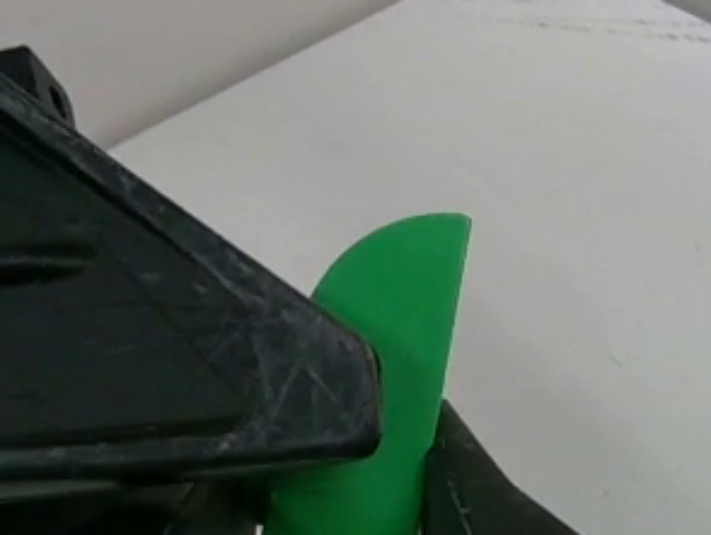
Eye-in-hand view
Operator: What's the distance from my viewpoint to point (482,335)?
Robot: Around 54.1cm.
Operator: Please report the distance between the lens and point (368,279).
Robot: The depth is 12.5cm.
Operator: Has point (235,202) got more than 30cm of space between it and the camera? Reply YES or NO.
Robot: YES
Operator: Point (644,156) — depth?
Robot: Somewhere near 62.3cm.
